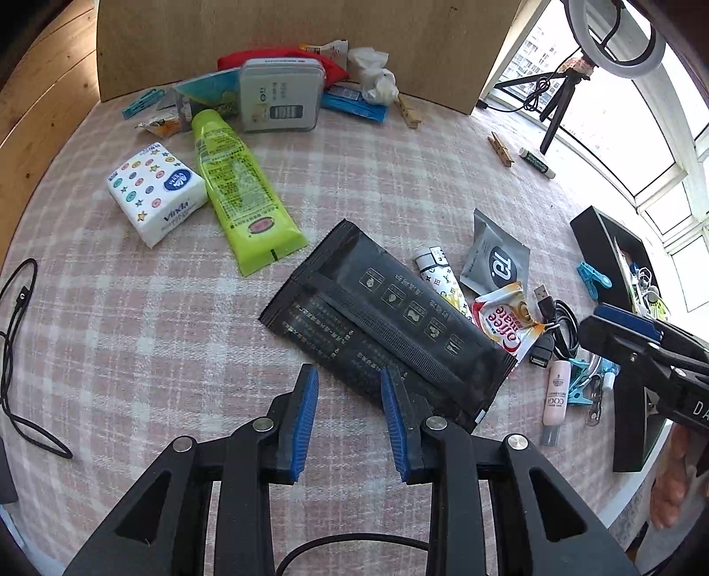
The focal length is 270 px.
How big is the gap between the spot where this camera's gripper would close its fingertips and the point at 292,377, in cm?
3.3

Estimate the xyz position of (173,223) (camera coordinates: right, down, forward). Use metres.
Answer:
(-0.113, -0.049, 0.143)

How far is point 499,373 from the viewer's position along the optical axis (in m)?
0.15

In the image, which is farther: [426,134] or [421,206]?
[426,134]

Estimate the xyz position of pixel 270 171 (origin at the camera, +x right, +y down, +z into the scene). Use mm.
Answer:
(-61, -97, 183)

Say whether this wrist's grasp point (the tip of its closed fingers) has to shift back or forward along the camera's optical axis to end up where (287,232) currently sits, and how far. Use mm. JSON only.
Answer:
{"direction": "forward", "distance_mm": 31}

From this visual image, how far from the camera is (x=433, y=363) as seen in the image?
0.454ft

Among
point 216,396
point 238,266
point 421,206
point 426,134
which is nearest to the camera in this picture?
point 216,396

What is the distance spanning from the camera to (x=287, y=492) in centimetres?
11.7

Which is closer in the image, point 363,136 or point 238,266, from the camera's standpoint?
point 238,266

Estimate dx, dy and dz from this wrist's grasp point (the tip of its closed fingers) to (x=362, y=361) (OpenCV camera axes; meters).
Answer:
(0.006, -0.004, 0.003)

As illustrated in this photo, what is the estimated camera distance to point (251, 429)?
0.07 m

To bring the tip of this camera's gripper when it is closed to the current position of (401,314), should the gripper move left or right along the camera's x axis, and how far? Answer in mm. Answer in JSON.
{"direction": "right", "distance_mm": 27}

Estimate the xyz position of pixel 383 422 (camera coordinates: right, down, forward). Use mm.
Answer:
(19, 68, 142)

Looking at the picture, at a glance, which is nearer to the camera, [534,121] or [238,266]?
[238,266]

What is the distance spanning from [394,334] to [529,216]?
233mm

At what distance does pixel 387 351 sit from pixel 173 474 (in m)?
0.11

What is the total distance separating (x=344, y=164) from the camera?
0.20m

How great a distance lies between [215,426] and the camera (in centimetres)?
12.1

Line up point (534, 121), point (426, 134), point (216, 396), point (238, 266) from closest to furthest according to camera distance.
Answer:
1. point (216, 396)
2. point (238, 266)
3. point (426, 134)
4. point (534, 121)

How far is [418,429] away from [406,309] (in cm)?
7.7

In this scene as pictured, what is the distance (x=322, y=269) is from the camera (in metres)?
0.14

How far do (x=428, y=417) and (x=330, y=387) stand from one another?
7.2 centimetres

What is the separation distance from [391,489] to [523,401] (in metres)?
0.12

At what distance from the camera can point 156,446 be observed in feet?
0.35

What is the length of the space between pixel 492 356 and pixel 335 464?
0.11m

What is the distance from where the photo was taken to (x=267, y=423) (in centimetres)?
7.4
